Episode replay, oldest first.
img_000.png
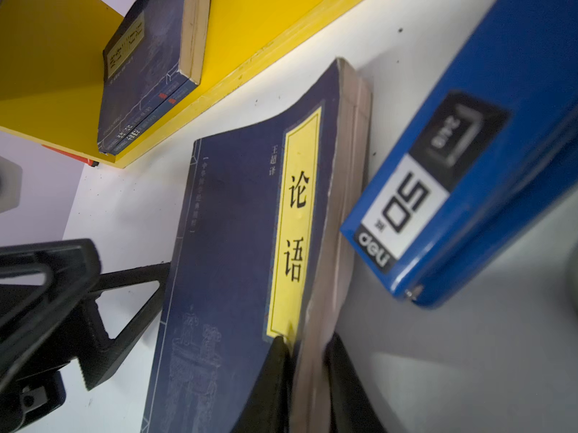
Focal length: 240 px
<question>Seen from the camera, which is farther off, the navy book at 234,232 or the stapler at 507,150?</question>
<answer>the navy book</answer>
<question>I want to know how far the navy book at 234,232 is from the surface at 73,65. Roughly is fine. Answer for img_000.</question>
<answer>34 cm</answer>
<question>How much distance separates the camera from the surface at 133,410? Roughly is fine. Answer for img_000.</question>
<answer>18 cm</answer>
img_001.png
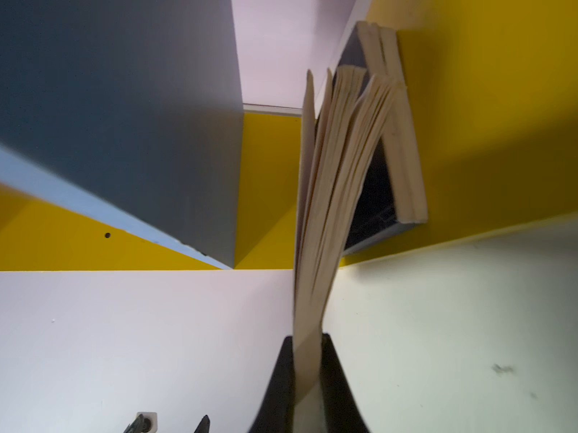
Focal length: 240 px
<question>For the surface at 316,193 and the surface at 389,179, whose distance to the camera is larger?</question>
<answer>the surface at 389,179</answer>
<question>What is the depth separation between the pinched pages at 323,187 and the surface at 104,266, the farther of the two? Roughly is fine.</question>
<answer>21 cm</answer>
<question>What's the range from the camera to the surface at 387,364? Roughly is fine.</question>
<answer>18 cm</answer>
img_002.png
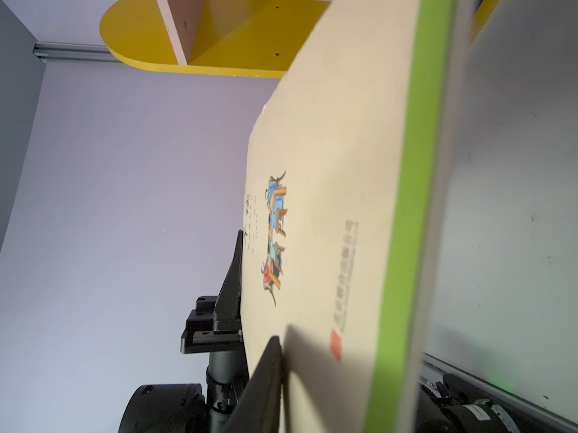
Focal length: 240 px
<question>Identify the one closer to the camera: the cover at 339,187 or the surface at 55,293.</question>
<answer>the cover at 339,187</answer>
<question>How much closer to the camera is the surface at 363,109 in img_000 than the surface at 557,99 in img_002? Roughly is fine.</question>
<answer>12 cm</answer>
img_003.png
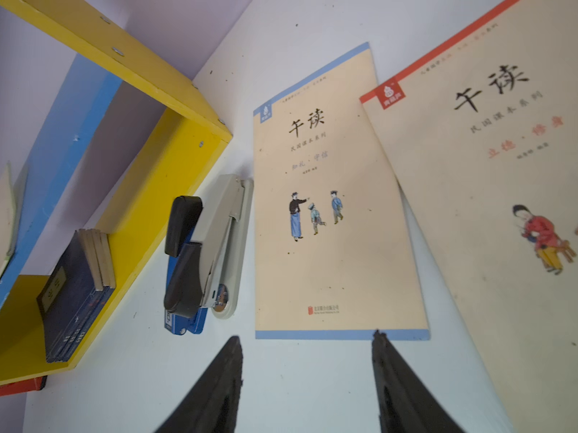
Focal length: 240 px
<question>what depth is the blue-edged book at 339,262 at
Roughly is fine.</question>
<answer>21 cm</answer>
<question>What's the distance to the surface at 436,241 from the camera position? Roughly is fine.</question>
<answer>16 cm</answer>
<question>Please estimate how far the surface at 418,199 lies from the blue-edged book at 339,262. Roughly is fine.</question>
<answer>8 cm</answer>
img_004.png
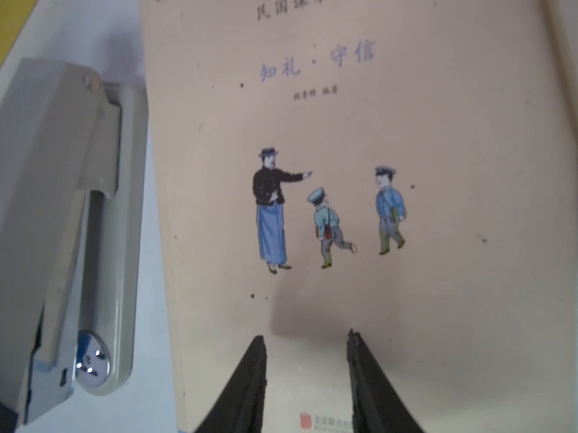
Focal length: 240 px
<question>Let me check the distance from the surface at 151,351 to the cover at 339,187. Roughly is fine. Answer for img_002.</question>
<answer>67 cm</answer>
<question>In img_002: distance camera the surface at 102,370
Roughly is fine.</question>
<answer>57 cm</answer>
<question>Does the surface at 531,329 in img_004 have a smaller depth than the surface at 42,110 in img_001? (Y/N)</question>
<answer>N</answer>
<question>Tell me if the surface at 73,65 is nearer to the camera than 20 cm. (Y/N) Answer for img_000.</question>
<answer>N</answer>
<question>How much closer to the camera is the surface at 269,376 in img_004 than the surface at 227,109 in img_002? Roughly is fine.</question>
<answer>60 cm</answer>
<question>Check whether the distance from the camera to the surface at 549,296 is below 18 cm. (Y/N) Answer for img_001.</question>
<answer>Y</answer>
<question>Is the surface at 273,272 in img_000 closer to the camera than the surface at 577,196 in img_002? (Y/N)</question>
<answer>Y</answer>
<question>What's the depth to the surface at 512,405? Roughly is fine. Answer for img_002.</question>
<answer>26 cm</answer>
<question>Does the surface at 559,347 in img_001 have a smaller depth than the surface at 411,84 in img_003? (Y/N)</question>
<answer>Y</answer>
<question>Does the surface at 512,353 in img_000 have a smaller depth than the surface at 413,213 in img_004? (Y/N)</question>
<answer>Y</answer>
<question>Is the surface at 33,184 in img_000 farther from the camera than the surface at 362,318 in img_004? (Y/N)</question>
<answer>Y</answer>
